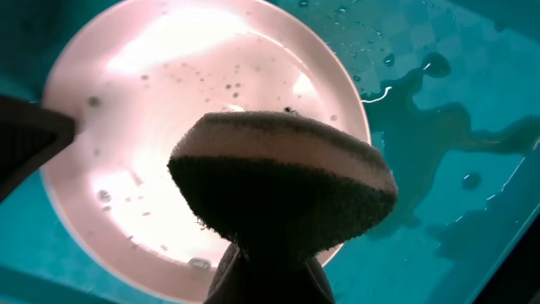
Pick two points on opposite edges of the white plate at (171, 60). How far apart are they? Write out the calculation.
Physical size ≈ 19.1 cm
Edge pixels: (71, 232), (295, 18)
Size in pixels = √((295 − 71)² + (232 − 18)²) = 310 px
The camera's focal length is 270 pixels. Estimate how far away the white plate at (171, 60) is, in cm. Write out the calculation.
Distance = focal length × physical size ÷ size in pixels = 270 × 19.1 ÷ 310 = 16.6 cm
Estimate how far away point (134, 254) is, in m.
0.191
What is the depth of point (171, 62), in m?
0.159
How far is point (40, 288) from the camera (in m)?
0.206
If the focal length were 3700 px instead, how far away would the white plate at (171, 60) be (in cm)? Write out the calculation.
Distance = focal length × physical size ÷ size in pixels = 3700 × 19.1 ÷ 310 = 228.0 cm
